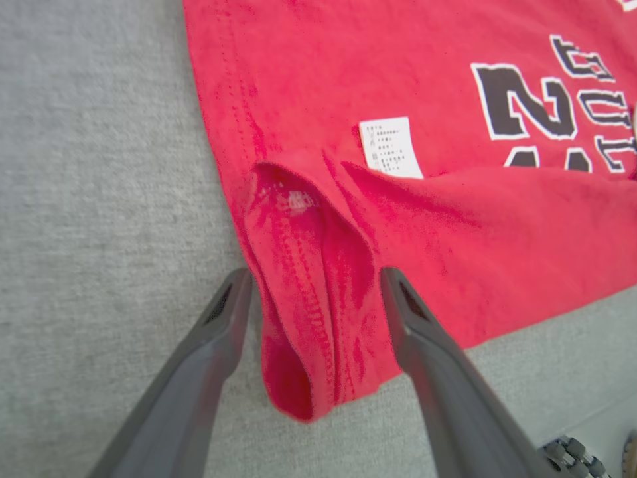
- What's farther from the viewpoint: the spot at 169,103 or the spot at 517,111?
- the spot at 517,111
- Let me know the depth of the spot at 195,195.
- 11.7cm
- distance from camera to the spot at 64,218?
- 10.2cm
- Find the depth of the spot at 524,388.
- 16.1cm
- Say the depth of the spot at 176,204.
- 11.4cm
